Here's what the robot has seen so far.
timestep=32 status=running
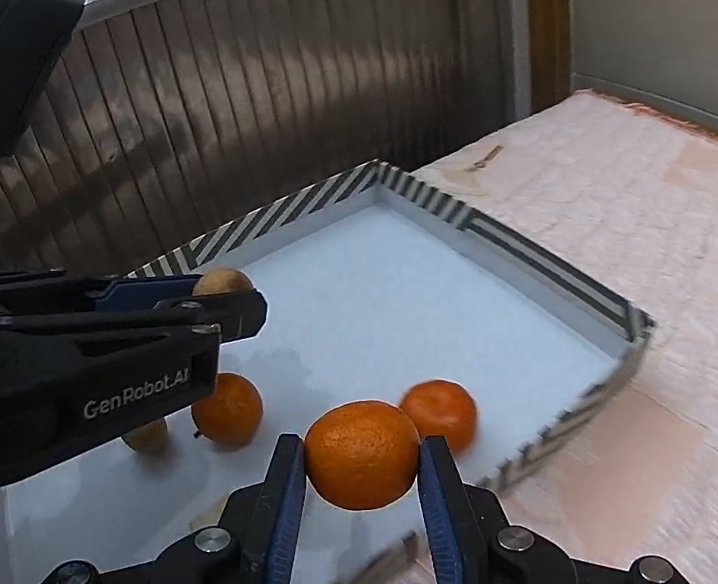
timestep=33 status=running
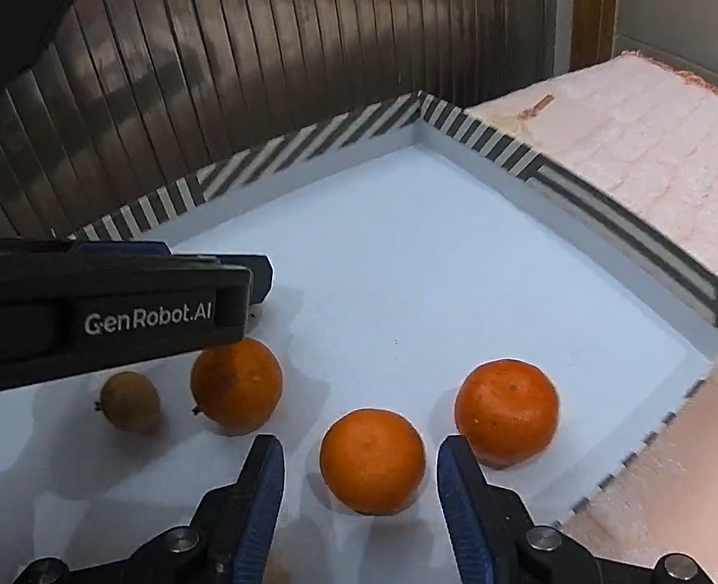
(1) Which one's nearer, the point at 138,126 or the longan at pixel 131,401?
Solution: The longan at pixel 131,401.
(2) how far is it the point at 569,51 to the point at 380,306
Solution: 0.59 m.
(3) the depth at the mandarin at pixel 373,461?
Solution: 0.13 m.
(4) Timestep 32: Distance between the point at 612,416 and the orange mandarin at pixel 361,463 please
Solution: 0.14 m.
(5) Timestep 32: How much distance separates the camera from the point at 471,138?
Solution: 0.65 m.
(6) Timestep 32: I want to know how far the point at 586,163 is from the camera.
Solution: 0.38 m.
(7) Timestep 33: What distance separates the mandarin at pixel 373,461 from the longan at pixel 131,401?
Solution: 0.09 m.
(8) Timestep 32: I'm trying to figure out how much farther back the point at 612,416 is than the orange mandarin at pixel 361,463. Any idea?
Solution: 0.08 m.
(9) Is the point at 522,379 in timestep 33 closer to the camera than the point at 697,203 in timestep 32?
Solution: Yes.
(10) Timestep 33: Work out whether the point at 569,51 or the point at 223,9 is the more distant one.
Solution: The point at 569,51.
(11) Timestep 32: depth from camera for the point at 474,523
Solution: 0.08 m.
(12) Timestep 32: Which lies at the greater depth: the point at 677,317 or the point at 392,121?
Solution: The point at 392,121.
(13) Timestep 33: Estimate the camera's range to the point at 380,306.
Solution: 0.20 m.
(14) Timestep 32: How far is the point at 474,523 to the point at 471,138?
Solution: 0.65 m.
